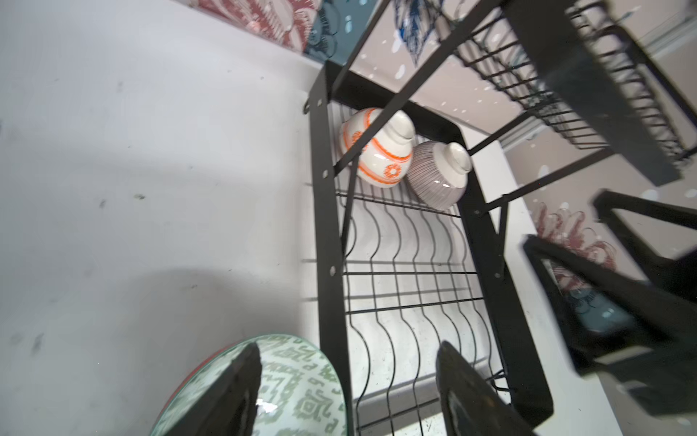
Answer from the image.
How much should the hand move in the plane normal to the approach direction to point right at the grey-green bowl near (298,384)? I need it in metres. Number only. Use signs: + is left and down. [+0.036, +0.110]
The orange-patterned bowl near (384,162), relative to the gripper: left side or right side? right
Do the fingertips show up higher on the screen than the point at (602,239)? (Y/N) N.
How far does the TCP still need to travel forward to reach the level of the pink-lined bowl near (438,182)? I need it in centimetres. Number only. 27.7
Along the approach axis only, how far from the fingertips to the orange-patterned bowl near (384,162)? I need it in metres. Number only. 0.242
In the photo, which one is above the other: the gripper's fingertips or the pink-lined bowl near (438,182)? The pink-lined bowl near (438,182).
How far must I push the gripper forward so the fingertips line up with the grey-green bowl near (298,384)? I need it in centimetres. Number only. 5.4
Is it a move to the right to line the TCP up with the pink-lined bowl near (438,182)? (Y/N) Y.
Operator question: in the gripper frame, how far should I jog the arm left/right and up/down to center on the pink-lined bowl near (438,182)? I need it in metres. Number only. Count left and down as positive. [-0.138, +0.036]
